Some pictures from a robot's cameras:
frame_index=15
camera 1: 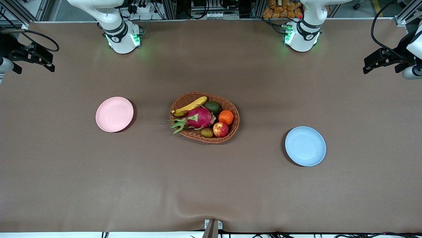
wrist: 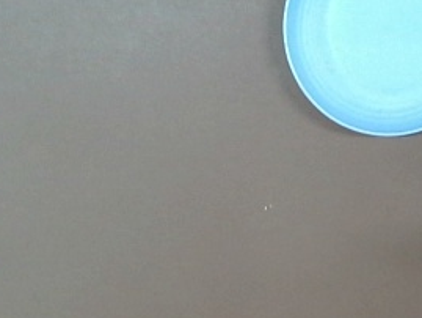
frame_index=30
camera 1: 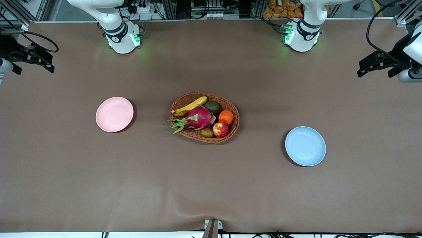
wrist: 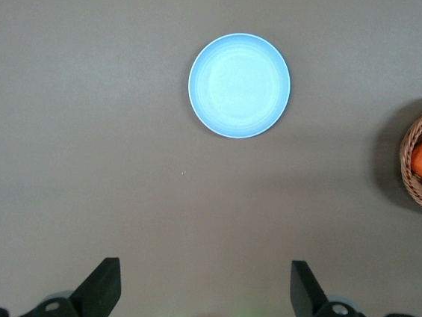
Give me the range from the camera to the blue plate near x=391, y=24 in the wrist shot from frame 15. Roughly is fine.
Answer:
About 22 inches from the camera.
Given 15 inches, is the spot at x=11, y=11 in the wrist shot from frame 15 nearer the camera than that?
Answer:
no
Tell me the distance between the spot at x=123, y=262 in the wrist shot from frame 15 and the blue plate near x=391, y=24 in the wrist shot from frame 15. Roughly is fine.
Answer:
Somewhere around 15 inches.
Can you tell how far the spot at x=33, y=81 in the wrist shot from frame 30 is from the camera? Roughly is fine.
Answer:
Roughly 24 inches.
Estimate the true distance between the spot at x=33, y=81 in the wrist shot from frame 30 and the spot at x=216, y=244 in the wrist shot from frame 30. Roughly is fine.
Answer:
The distance is about 20 inches.
